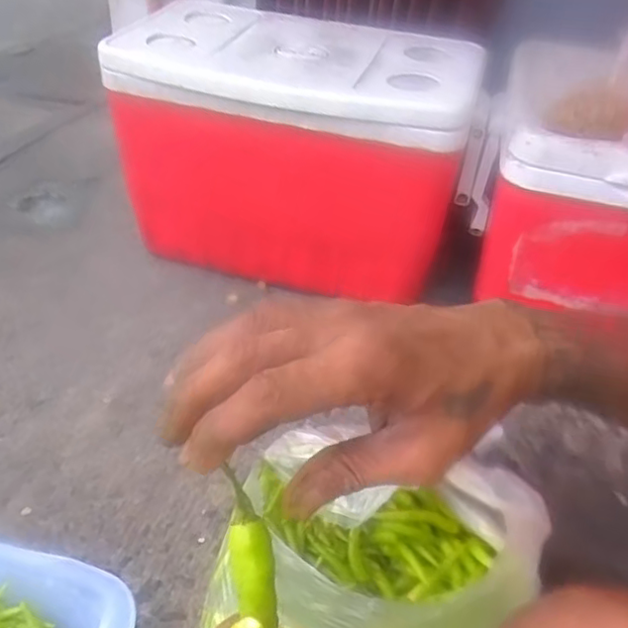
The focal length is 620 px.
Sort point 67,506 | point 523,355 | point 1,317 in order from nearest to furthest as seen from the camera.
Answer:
point 523,355
point 67,506
point 1,317

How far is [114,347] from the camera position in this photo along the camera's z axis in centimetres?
100.0

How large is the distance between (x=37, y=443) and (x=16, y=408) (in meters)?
0.07

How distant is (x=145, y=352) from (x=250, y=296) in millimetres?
232

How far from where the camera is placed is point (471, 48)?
1040mm

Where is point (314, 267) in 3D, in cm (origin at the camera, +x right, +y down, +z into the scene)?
(0.1, -8.7, 116.8)

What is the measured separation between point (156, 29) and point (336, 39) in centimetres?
31.8

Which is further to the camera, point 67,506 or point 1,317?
point 1,317

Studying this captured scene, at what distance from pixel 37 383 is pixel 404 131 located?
0.66 meters

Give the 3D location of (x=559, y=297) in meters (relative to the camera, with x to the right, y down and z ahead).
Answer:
(0.373, -0.025, 0.936)

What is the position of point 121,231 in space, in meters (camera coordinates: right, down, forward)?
(-0.382, -0.164, 1.228)

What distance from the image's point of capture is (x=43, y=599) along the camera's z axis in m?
0.59

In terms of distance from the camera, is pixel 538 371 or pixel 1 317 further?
pixel 1 317

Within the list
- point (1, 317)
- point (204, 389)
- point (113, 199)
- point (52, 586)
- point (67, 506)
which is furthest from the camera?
point (113, 199)

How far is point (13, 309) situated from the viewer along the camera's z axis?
106.6cm

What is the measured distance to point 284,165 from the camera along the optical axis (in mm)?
1040

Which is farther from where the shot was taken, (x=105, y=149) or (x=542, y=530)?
(x=105, y=149)

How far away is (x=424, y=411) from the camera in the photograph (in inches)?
9.47

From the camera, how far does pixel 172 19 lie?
108.3cm

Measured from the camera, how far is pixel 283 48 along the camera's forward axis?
1050mm

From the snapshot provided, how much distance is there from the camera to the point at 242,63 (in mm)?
995

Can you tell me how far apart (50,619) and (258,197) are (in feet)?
2.32

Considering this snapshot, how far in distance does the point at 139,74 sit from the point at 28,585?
719 millimetres
